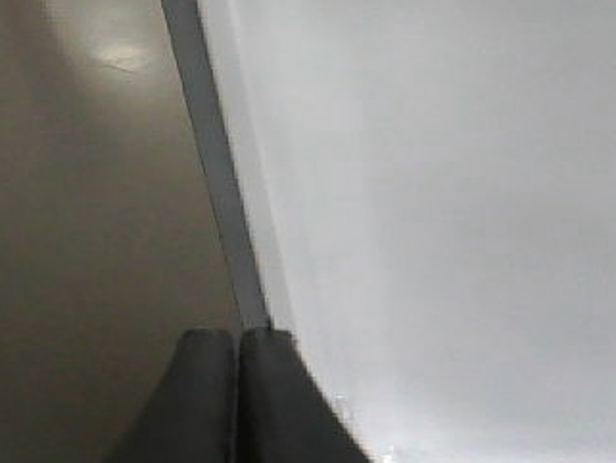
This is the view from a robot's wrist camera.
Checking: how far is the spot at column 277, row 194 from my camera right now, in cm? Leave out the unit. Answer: 41.7
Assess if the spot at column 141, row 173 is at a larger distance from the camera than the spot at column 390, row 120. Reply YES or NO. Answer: YES
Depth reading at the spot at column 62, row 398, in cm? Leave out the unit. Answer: 172.8
